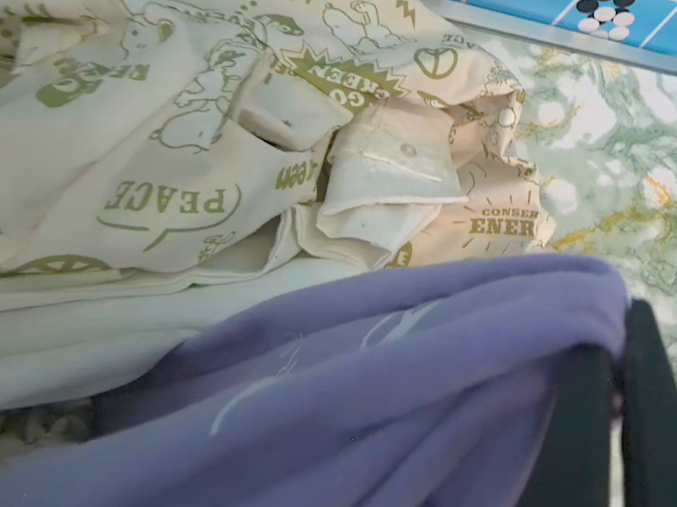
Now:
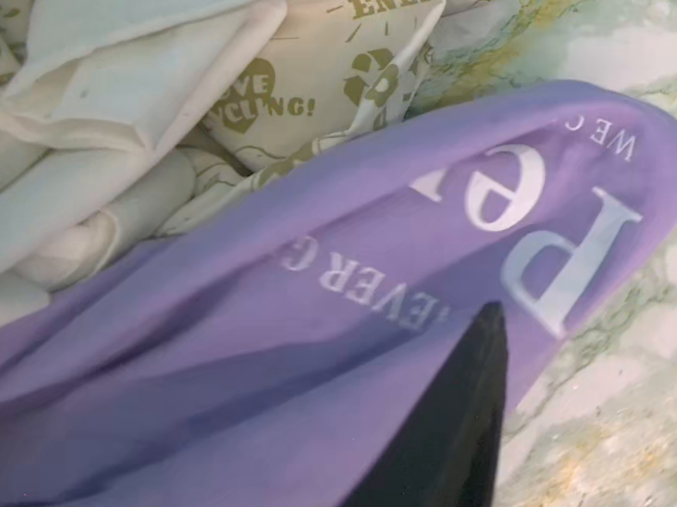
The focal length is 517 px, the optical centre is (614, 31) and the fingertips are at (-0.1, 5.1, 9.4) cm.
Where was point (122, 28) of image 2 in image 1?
[390, 195]
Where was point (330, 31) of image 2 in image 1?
[452, 236]
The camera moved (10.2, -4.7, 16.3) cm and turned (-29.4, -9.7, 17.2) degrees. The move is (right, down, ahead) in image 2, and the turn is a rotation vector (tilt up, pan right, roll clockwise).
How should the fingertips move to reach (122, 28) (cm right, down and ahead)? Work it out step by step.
In image 1: (390, 195)
Lens distortion: small
Corrected for the turn = (390, 195) rotated by (29.4, 9.7, -17.2) degrees = (510, -34)
Shift in x = 510 - 122 = 388 px
Pixels from centre = 510 - 614 = -104 px
Depth = (focal length × move right - pixels from centre × move ahead) / shift = (517 × 10.2 - (-104) × 16.3) / 388 = (5273.4 - (-1695.2)) / 388 = 6968.6 / 388 = 18.0 cm
Right of the camera = (x - centre x) × depth / focal length = (122 - 614) × 18.0 / 517 = -17.1 cm
Down from the camera = (y - centre y) × depth / focal length = (28 - 31) × 18.0 / 517 = -0.1 cm
Offset = (right, down, depth) - fingertips = (-17.1, -0.1, 18.0) - (-0.1, 5.1, 9.4) = (-17.0, -5.2, 8.6) cm
Would the fingertips close on that exact spot? no
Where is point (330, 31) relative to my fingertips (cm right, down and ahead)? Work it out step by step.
In image 1: (452, 236)
Lens distortion: small
Corrected for the turn = (452, 236) rotated by (29.4, 9.7, -17.2) degrees = (575, -16)
Shift in x = 575 - 330 = 245 px
Pixels from centre = 575 - 614 = -39 px
Depth = (focal length × move right - pixels from centre × move ahead) / shift = (517 × 10.2 - (-39) × 16.3) / 245 = (5273.4 - (-635.7)) / 245 = 5909.1 / 245 = 24.1 cm
Right of the camera = (x - centre x) × depth / focal length = (330 - 614) × 24.1 / 517 = -13.2 cm
Down from the camera = (y - centre y) × depth / focal length = (31 - 31) × 24.1 / 517 = 0.0 cm
Offset = (right, down, depth) - fingertips = (-13.2, 0.0, 24.1) - (-0.1, 5.1, 9.4) = (-13.1, -5.1, 14.7) cm
Would the fingertips close on that exact spot? no
